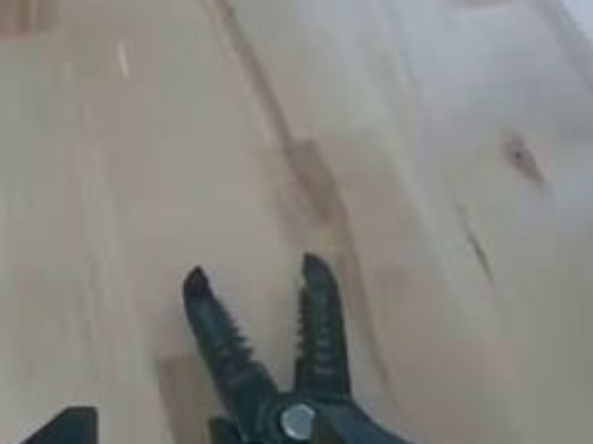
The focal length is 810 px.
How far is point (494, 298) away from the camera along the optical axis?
0.239 m

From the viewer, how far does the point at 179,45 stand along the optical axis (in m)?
0.279

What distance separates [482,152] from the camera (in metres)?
0.271

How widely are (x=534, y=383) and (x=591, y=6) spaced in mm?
160

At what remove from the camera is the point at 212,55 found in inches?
10.98

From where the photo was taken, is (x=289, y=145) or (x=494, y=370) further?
(x=289, y=145)

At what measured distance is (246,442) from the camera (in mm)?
192

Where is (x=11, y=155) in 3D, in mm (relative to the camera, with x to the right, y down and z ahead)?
(-87, -21, 241)

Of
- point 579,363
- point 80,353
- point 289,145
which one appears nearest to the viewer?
point 80,353

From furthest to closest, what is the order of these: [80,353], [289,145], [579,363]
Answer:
[289,145]
[579,363]
[80,353]

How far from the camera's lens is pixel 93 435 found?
0.092 m

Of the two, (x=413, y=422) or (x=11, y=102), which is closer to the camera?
(x=413, y=422)

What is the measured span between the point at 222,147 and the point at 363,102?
51 millimetres

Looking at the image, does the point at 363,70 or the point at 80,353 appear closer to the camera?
the point at 80,353

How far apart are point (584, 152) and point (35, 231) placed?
0.174 metres

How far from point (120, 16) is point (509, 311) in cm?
16.1

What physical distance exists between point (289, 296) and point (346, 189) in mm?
43

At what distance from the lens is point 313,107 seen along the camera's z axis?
0.892 ft

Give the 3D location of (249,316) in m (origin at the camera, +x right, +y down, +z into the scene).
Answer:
(-0.013, 0.026, 0.222)

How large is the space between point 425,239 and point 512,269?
0.084ft

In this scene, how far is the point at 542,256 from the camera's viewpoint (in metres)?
0.251

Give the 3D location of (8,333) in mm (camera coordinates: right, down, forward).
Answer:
(-77, 29, 206)

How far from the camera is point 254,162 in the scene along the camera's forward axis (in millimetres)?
254
